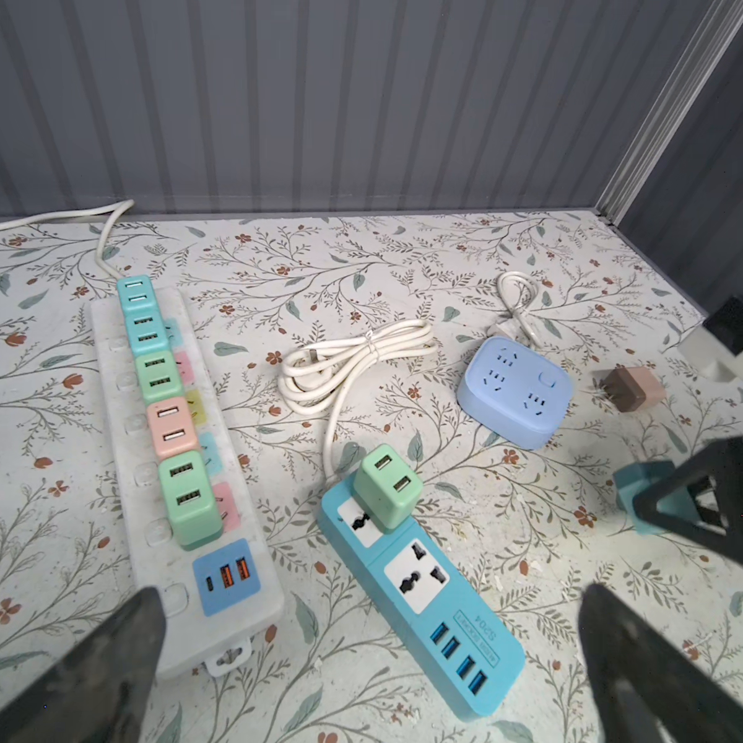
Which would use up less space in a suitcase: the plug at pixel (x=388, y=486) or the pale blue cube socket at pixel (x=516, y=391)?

the plug

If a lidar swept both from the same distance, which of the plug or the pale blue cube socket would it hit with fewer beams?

the plug

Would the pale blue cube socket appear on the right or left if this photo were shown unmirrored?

right

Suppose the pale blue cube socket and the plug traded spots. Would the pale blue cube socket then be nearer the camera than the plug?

yes

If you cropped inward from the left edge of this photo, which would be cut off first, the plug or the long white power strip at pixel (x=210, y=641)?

the long white power strip

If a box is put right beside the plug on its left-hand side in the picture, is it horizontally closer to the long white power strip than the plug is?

yes

